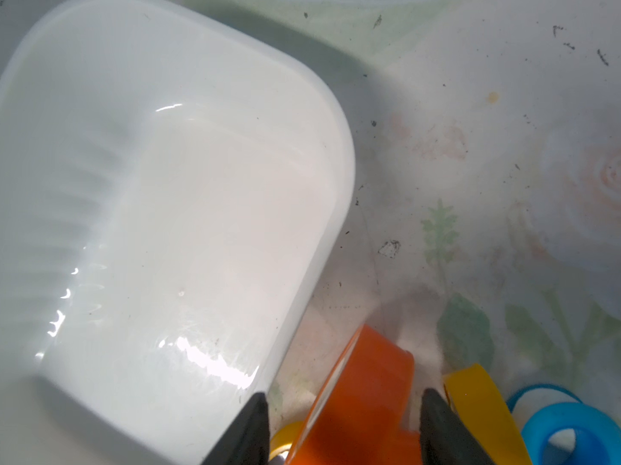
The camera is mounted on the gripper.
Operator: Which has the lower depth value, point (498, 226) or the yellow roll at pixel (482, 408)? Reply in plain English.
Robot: The yellow roll at pixel (482, 408).
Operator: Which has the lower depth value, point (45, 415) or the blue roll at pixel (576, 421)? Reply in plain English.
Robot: The blue roll at pixel (576, 421).
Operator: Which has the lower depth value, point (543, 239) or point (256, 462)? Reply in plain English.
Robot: Point (256, 462).
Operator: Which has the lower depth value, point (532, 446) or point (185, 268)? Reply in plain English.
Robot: Point (532, 446).
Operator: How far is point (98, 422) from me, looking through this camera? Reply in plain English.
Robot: Estimated at 19.1 cm.
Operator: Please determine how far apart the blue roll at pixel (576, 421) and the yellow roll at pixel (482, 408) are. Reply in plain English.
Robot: My estimate is 5.6 cm.
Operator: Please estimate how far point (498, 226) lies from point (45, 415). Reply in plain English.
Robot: Straight line: 29.8 cm.
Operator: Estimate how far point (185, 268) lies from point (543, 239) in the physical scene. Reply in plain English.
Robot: Best guess: 22.0 cm.
